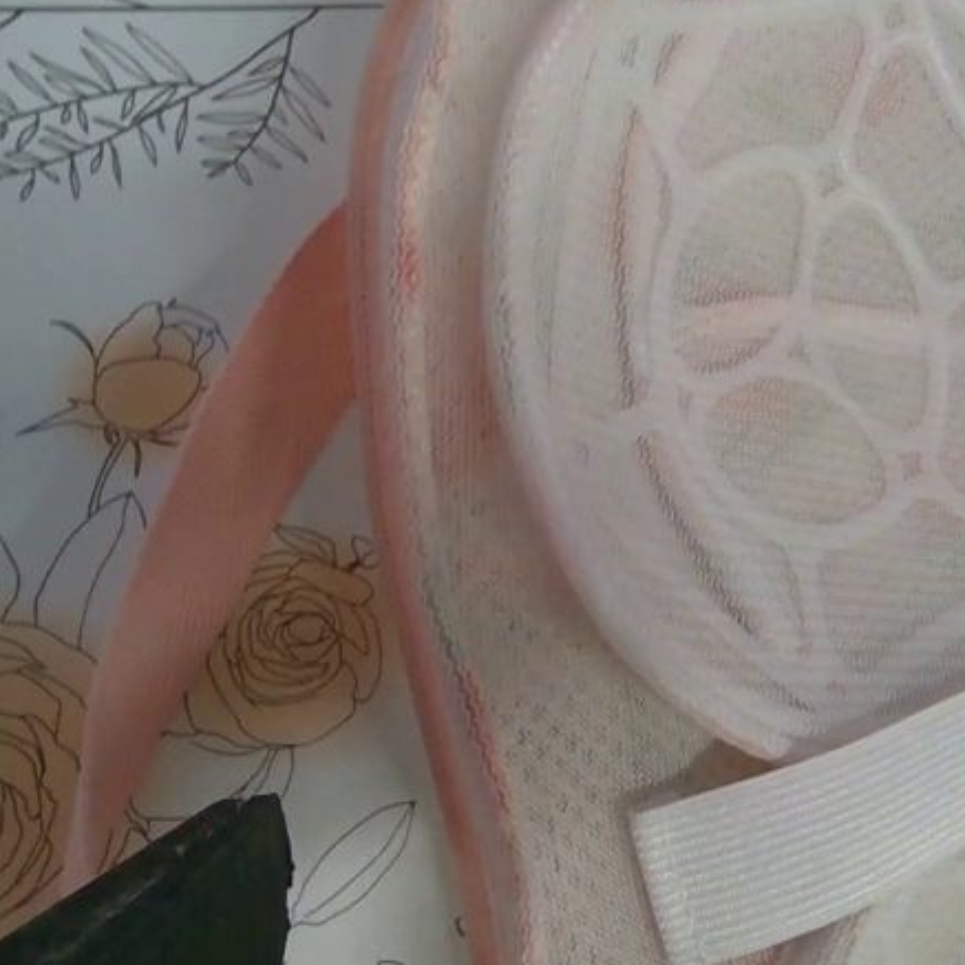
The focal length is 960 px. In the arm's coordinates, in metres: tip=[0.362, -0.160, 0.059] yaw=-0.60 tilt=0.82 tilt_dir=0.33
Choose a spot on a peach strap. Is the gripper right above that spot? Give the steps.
Peach strap: at (277, 403)
Going straight down, the gripper lands at: (507, 811)
Error right in the picture ~ -0.028 m
Error up in the picture ~ 0.055 m
Picture right, in the arm's axes = (cos(yaw), sin(yaw)) = (cos(-0.60), sin(-0.60)) = (0.825, -0.565)
Picture up, in the arm's axes = (-sin(yaw), cos(yaw)) = (0.565, 0.825)
Move = error right * picture right + error up * picture up = -0.028 * (0.825, -0.565) + 0.055 * (0.565, 0.825) = (0.008, 0.061) m
Goal = tip + move = (0.362, -0.160) + (0.008, 0.061) = (0.370, -0.099) m
Length of the move = sqrt(0.008**2 + 0.061**2) = 0.062 m
Lined up (within 0.02 m)? 0.062 >= 0.02, so no
